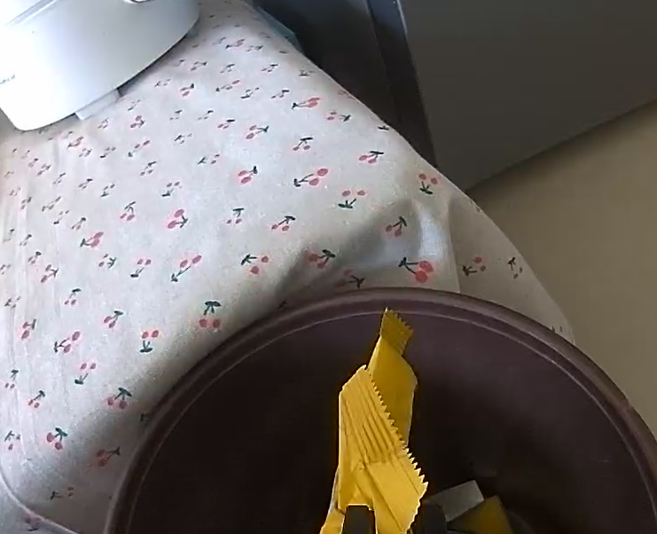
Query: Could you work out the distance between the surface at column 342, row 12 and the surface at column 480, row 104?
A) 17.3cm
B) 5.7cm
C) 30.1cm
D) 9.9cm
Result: A) 17.3cm
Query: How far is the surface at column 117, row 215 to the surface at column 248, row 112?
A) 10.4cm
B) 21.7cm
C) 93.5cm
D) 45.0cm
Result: A) 10.4cm
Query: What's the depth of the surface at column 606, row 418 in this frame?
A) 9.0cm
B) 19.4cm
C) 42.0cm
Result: B) 19.4cm
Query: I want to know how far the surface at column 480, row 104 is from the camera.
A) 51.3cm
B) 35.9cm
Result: A) 51.3cm
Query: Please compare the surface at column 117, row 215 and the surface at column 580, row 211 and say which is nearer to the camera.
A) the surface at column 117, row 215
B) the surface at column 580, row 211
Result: A) the surface at column 117, row 215
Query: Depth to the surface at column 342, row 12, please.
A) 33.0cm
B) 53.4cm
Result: B) 53.4cm
